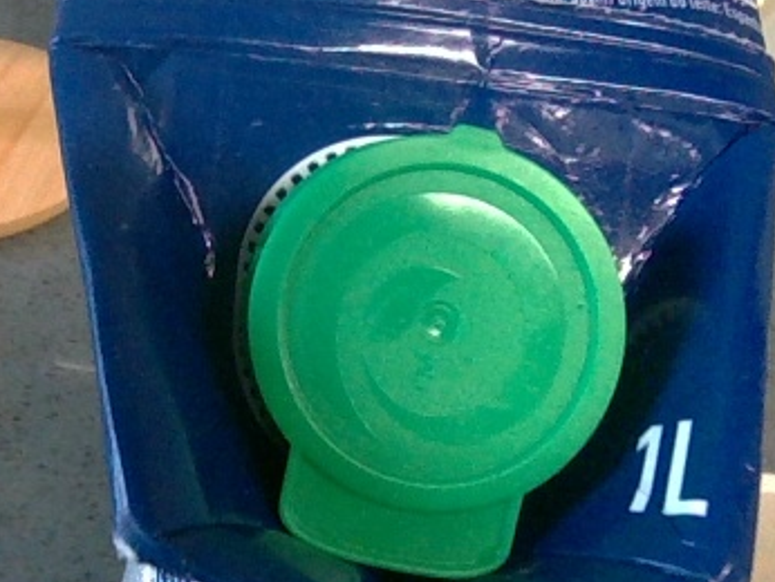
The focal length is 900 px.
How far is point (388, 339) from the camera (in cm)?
7.2
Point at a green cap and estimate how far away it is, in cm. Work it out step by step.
Position in the image: (435, 294)
Opposite edges: (400, 140), (483, 571)
Span in pixels = √((483 − 400)² + (571 − 140)²) = 439 px
Actual span ≈ 3.5 cm
Depth = focal length × actual span / span in pixels = 900 × 3.5 / 439 = 7.2 cm
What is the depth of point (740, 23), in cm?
8.8
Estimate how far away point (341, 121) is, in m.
0.083
